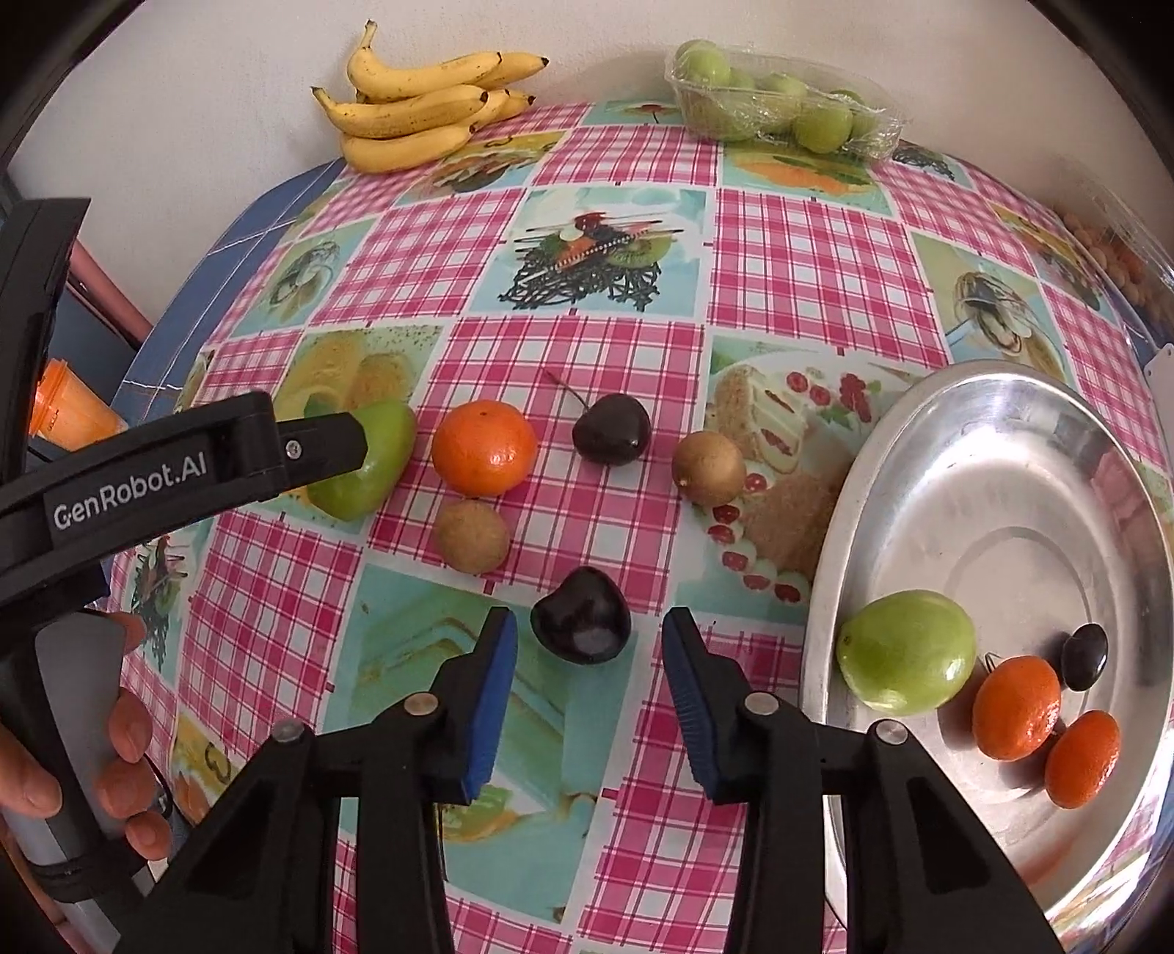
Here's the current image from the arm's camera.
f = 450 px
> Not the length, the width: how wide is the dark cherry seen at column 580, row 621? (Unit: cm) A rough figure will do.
Best guess: 3cm.
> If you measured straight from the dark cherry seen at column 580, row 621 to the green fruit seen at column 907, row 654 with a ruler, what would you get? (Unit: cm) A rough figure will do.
My estimate is 9cm.
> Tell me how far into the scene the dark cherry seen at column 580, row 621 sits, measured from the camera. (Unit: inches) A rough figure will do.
Maybe 5in.
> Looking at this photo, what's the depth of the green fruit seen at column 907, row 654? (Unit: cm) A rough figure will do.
Somewhere near 9cm.
